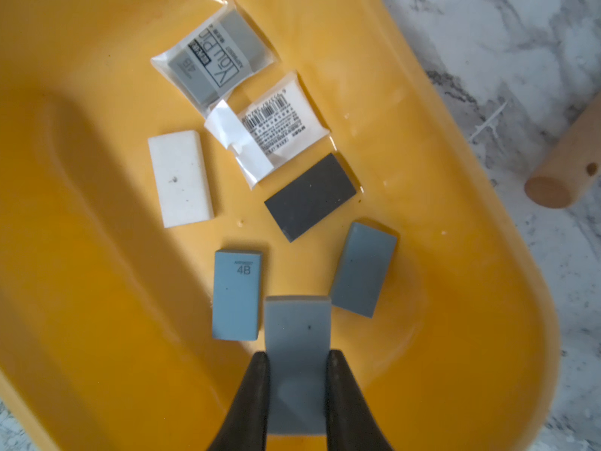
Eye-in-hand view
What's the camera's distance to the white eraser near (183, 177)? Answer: 13.0 cm
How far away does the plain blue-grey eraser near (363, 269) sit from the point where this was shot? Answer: 14.3 cm
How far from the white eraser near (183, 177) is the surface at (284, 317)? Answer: 8.9 cm
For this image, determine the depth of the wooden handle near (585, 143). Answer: 13.4 cm
